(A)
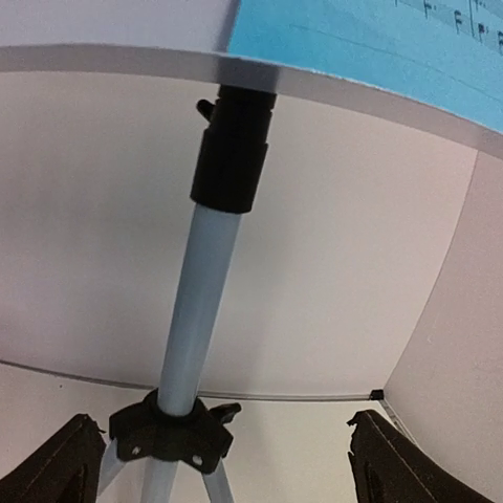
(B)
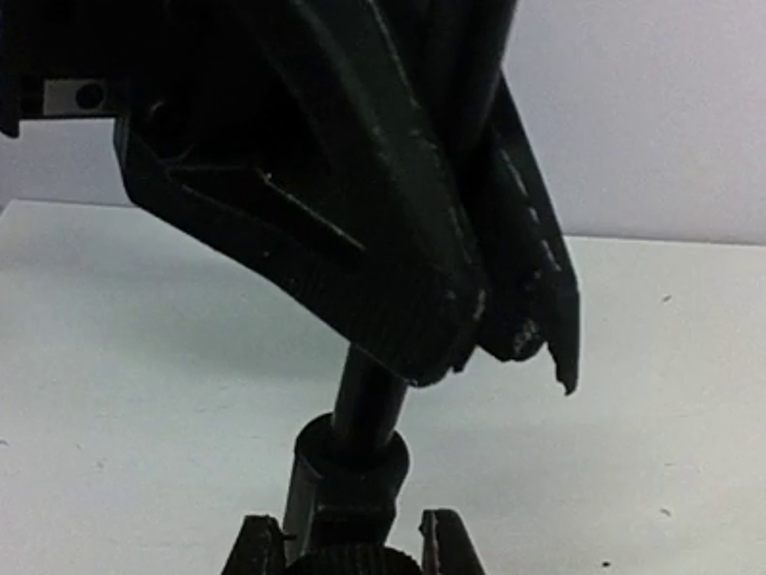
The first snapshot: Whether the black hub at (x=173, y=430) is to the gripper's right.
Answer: no
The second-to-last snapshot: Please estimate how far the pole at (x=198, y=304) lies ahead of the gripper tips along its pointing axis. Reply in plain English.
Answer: That'd be 6.1 cm.
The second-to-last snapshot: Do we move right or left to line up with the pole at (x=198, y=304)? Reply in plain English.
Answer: The answer is left.
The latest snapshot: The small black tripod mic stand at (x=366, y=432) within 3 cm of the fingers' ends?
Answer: yes
